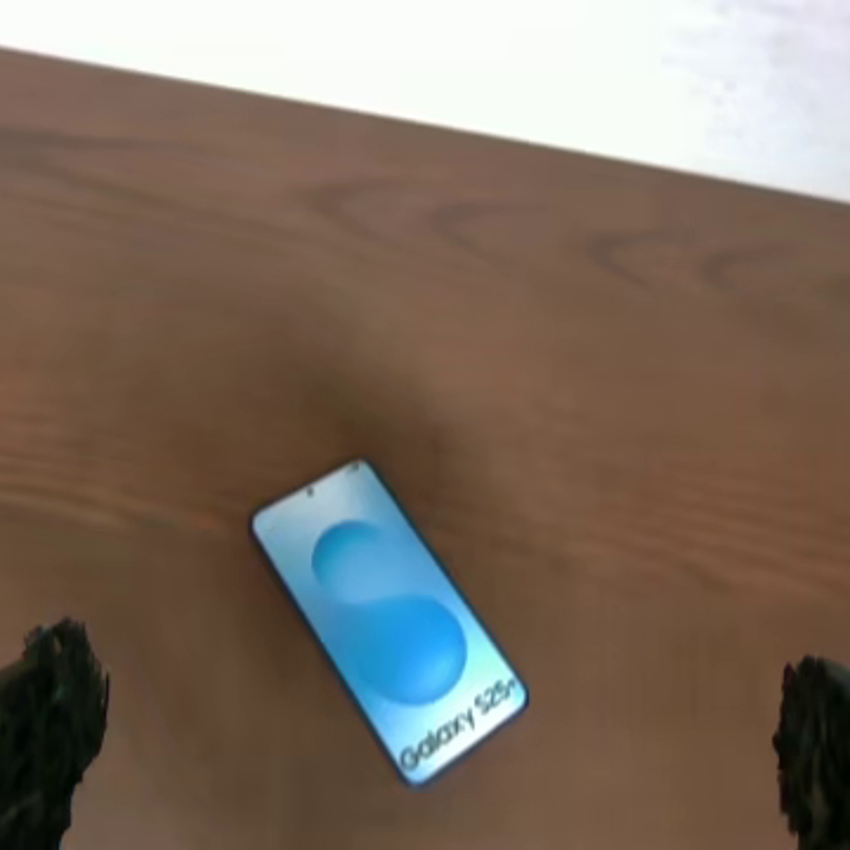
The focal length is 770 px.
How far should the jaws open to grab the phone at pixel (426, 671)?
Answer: About 7.2 cm.
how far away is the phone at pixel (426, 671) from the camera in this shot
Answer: About 37.6 cm.
